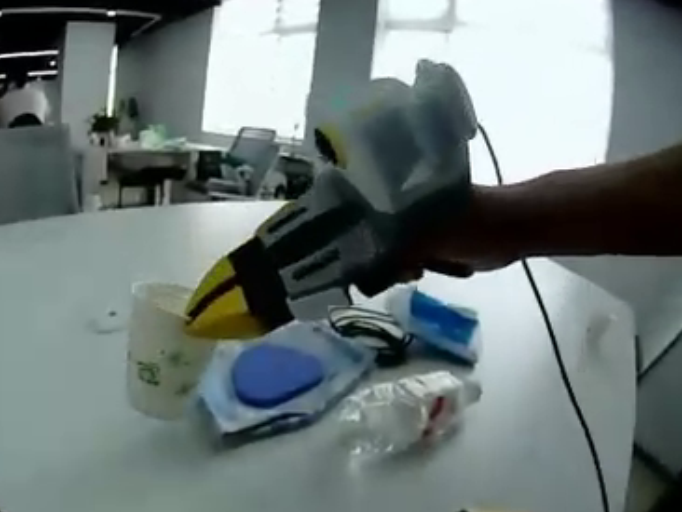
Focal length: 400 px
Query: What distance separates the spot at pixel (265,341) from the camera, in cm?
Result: 42.8 cm
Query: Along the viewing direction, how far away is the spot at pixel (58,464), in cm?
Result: 22.0 cm
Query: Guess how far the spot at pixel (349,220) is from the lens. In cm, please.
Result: 23.9 cm
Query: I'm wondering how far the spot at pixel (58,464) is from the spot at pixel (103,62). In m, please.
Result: 5.774 m
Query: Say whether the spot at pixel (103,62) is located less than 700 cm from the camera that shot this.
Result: yes
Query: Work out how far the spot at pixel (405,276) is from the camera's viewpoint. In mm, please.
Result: 239 mm
